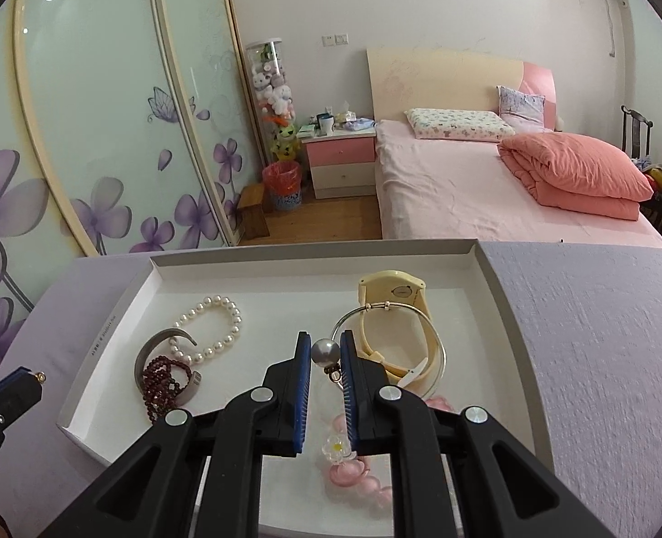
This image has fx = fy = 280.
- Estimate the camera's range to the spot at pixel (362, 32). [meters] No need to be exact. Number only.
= 1.4
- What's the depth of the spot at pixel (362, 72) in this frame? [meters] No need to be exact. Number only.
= 1.6
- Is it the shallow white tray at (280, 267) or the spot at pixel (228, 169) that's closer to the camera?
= shallow white tray at (280, 267)
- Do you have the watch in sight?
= yes
